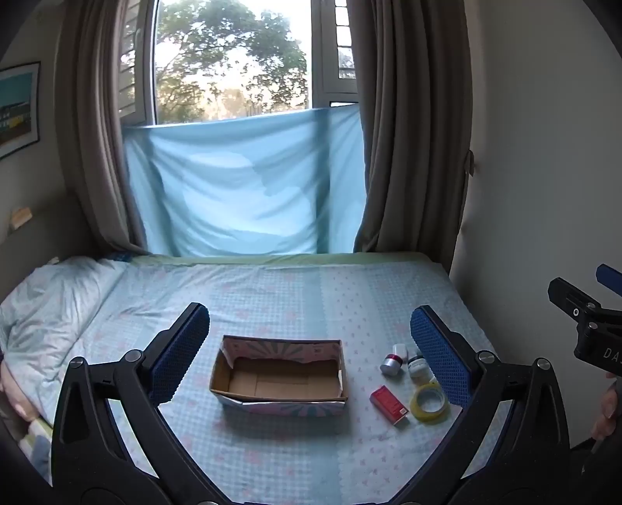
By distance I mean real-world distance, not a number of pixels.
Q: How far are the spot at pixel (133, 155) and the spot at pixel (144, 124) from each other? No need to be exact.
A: 0.18 m
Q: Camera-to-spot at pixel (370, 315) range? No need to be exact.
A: 0.75 m
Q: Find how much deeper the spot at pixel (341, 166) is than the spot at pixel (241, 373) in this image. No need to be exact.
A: 0.53 m
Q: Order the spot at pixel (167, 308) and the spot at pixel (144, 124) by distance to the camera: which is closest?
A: the spot at pixel (167, 308)
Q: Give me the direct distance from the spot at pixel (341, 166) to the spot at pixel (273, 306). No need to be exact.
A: 0.70 m
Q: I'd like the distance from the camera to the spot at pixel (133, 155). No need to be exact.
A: 0.99 m
